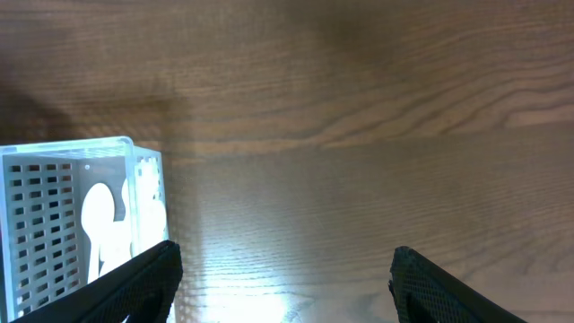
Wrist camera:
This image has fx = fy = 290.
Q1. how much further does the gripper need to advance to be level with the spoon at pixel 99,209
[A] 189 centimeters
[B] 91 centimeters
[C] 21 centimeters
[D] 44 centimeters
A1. [C]

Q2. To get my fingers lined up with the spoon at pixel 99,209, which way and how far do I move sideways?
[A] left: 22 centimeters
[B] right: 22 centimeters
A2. [A]

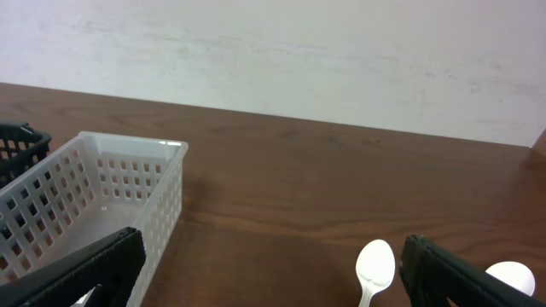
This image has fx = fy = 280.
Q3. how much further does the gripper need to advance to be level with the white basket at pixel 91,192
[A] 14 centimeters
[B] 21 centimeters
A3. [B]

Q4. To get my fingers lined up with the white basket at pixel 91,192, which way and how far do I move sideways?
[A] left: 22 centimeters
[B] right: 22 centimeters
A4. [A]

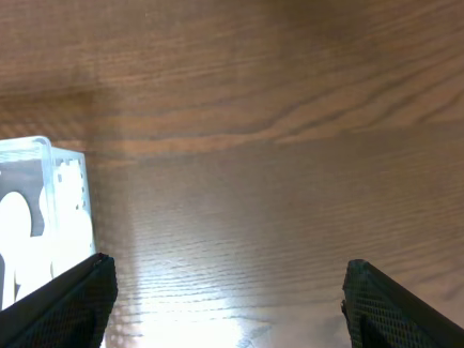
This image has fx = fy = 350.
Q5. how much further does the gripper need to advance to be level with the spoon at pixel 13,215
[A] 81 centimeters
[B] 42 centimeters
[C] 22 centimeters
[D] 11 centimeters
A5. [C]

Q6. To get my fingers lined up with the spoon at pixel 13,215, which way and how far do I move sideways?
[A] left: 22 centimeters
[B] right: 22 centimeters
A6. [A]

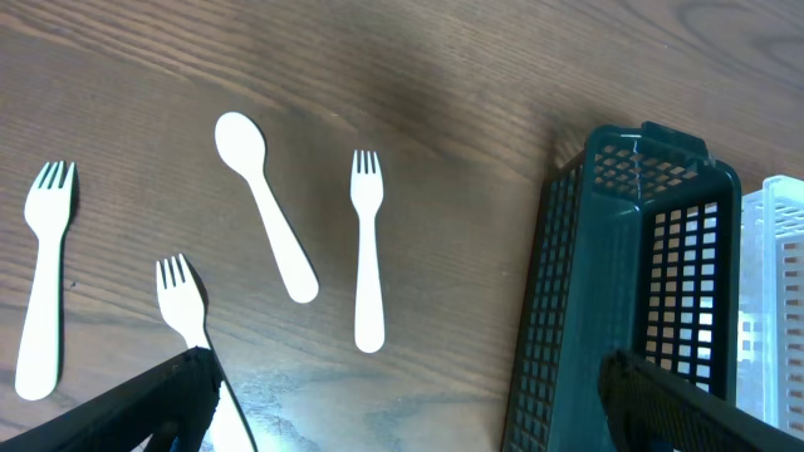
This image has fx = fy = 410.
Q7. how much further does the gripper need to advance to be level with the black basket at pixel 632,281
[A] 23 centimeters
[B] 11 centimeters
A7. [A]

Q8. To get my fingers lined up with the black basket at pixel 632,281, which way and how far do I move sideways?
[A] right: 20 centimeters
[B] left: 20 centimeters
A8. [A]

